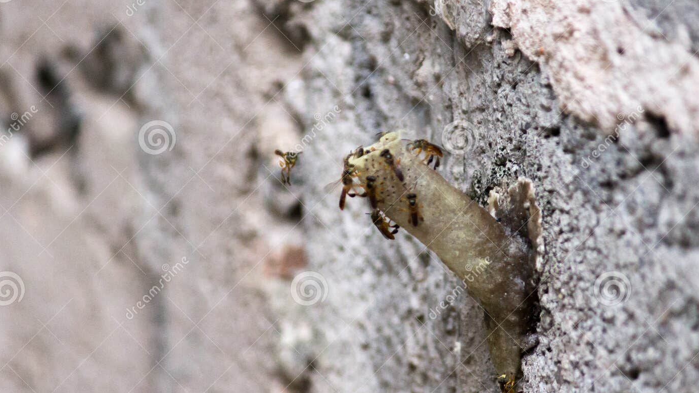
Question: What distance separates the spot at (632, 369) from the camera (m)?
Answer: 0.065 m.

Question: What is the Euclidean distance between the stingless bee at (348, 180) and the spot at (424, 187) (m)?
Answer: 0.007 m.

Question: How far would I have to move to get from the spot at (632, 369) to the waxy nest entrance tube at (457, 244) in a straight line (m)?
Answer: 0.020 m.

Question: How far is the stingless bee at (348, 180) from me, looking through this camera (m)?
Answer: 0.081 m.

Question: From where this photo was taken, how far away is the waxy nest entrance tube at (457, 244) (m)?
Answer: 0.079 m.

Question: I'd like to know which is nearer the camera: the spot at (669, 148) or the spot at (399, 275).
Answer: The spot at (669, 148).

Question: At what distance from the camera does the spot at (424, 187) appear (m)?
Answer: 0.079 m.

